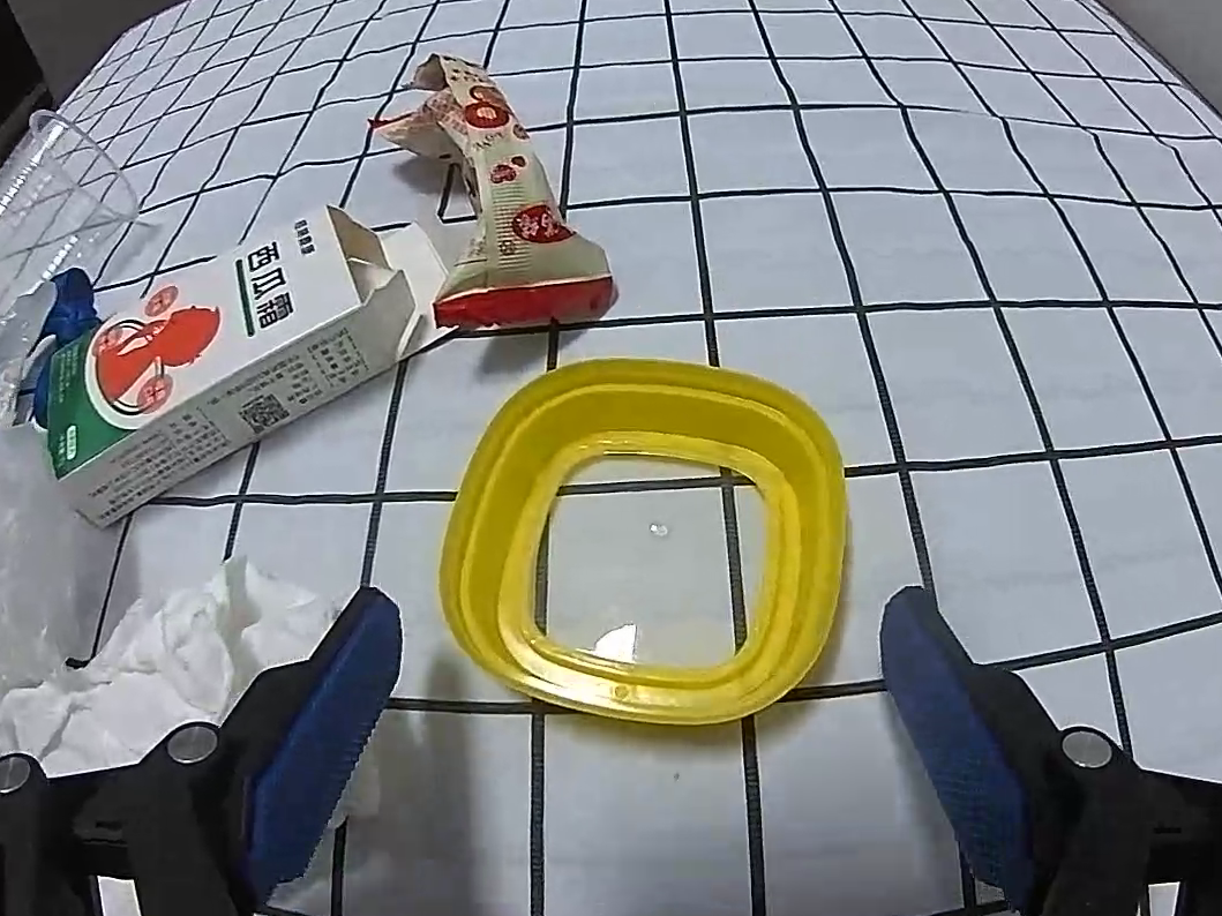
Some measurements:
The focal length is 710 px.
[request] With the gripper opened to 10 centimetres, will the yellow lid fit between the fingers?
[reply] yep
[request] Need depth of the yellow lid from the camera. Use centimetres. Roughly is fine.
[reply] 15
